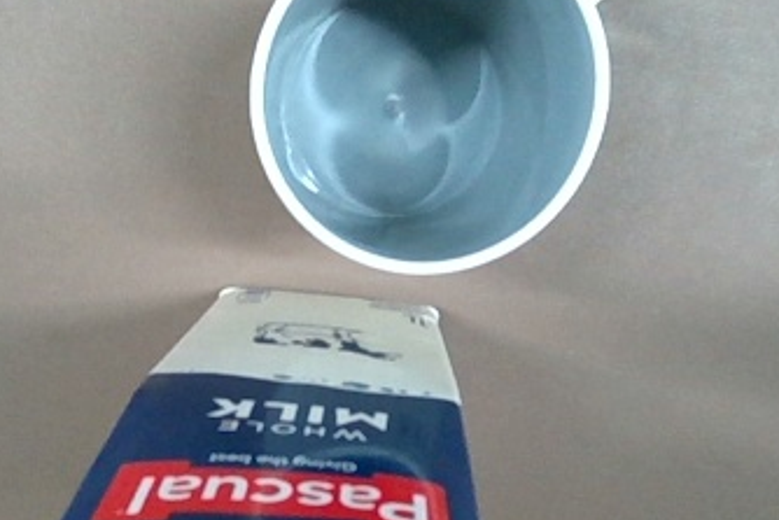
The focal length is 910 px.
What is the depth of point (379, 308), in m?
0.292
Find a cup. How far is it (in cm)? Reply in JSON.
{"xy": [427, 75], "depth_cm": 29.2}
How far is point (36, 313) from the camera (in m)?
0.311
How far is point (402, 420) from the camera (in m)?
0.184
